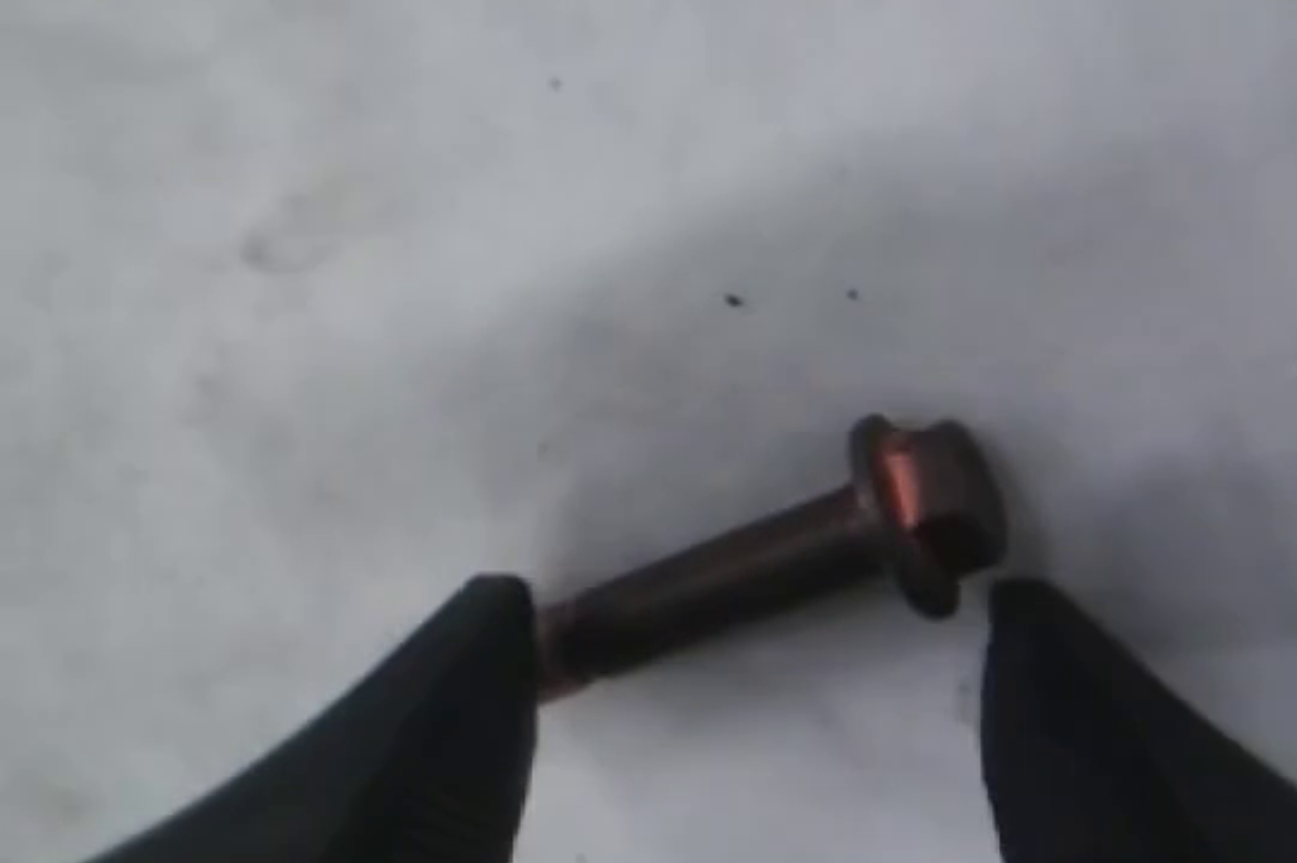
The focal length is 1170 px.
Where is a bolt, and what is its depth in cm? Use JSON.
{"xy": [919, 518], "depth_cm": 11.6}
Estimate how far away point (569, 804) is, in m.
0.140
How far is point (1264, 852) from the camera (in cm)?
7.3
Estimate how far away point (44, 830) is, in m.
0.149
